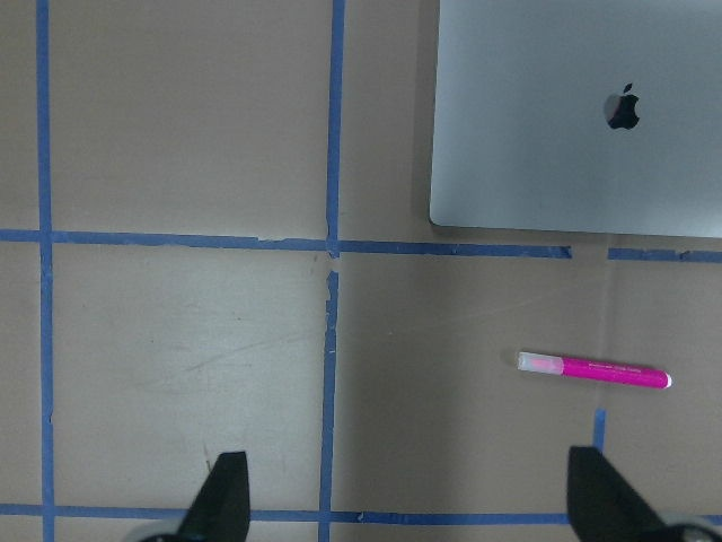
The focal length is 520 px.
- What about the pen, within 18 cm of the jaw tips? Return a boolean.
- False
